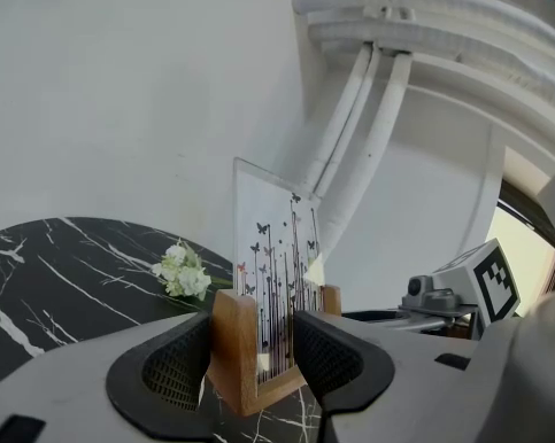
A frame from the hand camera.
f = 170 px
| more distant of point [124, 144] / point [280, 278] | Point [124, 144]. |
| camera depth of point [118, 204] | 16.8 inches. |
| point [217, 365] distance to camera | 2.8 inches. |
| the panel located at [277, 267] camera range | 3.9 inches. |
